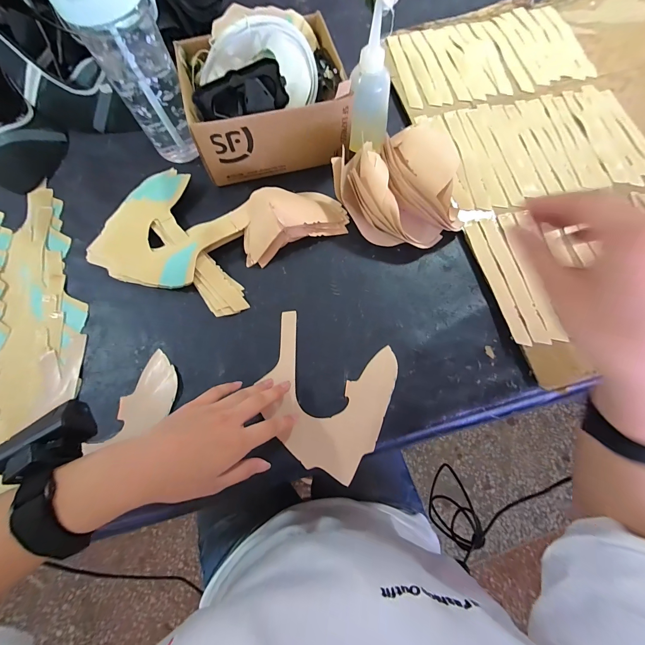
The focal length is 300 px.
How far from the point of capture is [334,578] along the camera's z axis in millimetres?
250

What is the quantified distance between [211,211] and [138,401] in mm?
286

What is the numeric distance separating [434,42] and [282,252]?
46.1 cm

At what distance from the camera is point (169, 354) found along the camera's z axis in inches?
15.10

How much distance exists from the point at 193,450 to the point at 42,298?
33.1cm

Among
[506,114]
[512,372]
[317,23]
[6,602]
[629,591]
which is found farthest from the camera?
[6,602]

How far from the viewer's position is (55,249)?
1.393 ft

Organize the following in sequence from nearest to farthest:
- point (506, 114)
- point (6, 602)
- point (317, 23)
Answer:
point (317, 23) < point (506, 114) < point (6, 602)

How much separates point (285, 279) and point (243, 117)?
196 mm

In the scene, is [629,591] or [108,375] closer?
[629,591]

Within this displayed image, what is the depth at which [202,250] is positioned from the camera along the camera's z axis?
15.44 inches

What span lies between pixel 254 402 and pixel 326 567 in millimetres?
159

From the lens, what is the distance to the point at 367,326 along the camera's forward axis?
0.39 m

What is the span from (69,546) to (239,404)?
0.15 meters

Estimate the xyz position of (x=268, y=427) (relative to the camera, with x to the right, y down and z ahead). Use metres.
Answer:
(-0.054, 0.103, 0.298)

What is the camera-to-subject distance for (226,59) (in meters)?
0.38

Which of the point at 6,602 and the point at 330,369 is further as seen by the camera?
the point at 6,602

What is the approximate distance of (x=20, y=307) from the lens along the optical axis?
0.40 meters

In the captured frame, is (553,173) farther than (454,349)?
Yes

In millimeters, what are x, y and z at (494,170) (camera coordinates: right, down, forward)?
(245, -217, 432)

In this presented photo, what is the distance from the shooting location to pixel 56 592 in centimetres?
93.9

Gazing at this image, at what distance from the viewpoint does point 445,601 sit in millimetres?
224

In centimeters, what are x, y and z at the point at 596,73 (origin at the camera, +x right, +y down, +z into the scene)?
(43.4, -39.6, 48.1)
